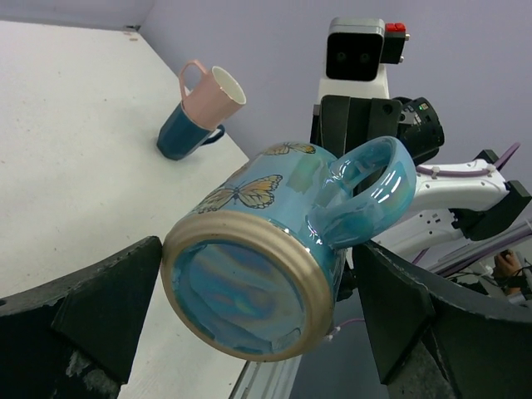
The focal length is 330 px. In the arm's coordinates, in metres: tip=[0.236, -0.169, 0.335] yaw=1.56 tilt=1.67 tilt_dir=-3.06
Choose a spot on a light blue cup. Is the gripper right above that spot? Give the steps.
Light blue cup: pixel (252, 268)
Going straight down, the gripper lands: below the image
Gap right in the image ≈ -0.009 m
Gap up in the image ≈ -0.017 m (measured in the arm's xy plane; from this camera angle, the point appears above the landing spot)
Image right, in the arm's axes = (cos(yaw), sin(yaw)) = (cos(1.56), sin(1.56)) = (0.011, 1.000)
Image up, in the arm's axes = (-sin(yaw), cos(yaw)) = (-1.000, 0.011)
Move = gap right · image right + gap up · image up = -0.009 · (0.011, 1.000) + (-0.017) · (-1.000, 0.011) = (0.017, -0.009) m
Target = tip + move = (0.236, -0.169) + (0.017, -0.009) = (0.253, -0.178) m
Length of the move = √(0.017² + (-0.009)²) = 0.019 m
Lined up (within 0.02 m)? 0.019 < 0.02, so yes
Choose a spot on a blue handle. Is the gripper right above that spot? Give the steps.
Blue handle: pixel (346, 224)
Going straight down, the gripper lands: below the image
Gap right in the image ≈ 0.010 m
Gap up in the image ≈ -0.007 m (measured in the arm's xy plane; from this camera angle, the point appears above the landing spot)
Image right, in the arm's axes = (cos(yaw), sin(yaw)) = (cos(1.56), sin(1.56)) = (0.011, 1.000)
Image up, in the arm's axes = (-sin(yaw), cos(yaw)) = (-1.000, 0.011)
Move = gap right · image right + gap up · image up = 0.010 · (0.011, 1.000) + (-0.007) · (-1.000, 0.011) = (0.007, 0.010) m
Target = tip + move = (0.236, -0.169) + (0.007, 0.010) = (0.243, -0.159) m
Length of the move = √(0.007² + 0.010²) = 0.012 m
Lined up (within 0.02 m)? 0.012 < 0.02, so yes
